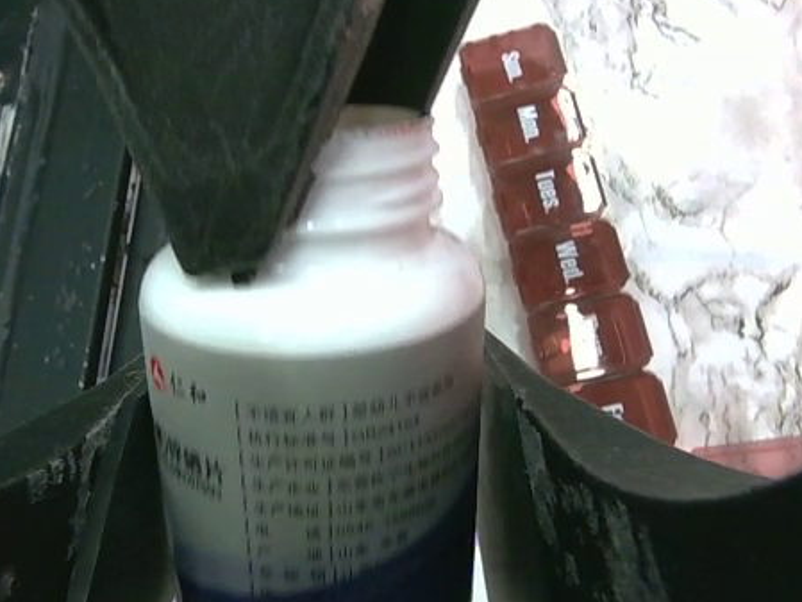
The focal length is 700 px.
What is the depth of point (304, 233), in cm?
8.4
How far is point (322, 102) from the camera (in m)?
0.072
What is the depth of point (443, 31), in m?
0.100
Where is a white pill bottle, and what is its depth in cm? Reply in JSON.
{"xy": [318, 408], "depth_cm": 8.4}
